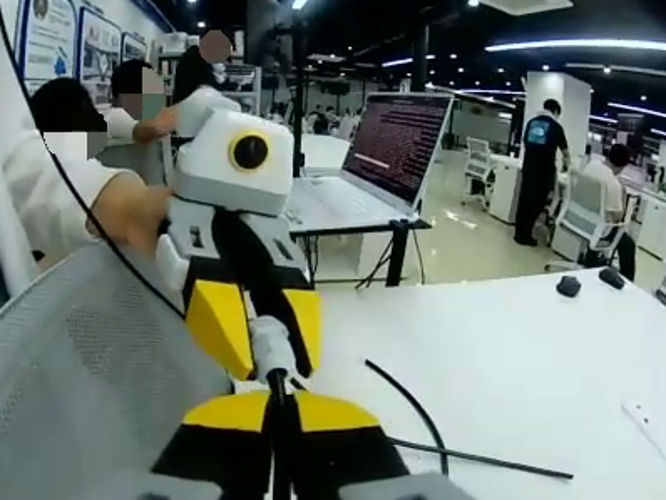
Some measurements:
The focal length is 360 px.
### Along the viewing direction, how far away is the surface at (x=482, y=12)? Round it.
About 354 cm

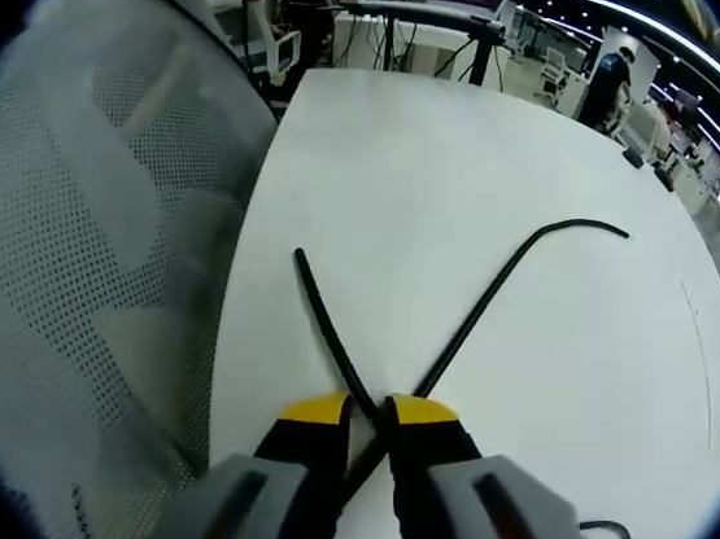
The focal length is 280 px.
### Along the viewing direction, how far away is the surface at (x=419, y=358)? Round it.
About 14 cm

